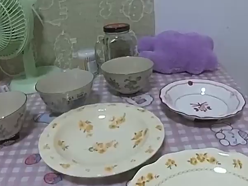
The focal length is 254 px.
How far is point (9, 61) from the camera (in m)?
0.760
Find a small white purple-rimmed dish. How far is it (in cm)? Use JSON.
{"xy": [202, 100], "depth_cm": 54.3}
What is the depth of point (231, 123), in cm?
47.5
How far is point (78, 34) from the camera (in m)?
0.728
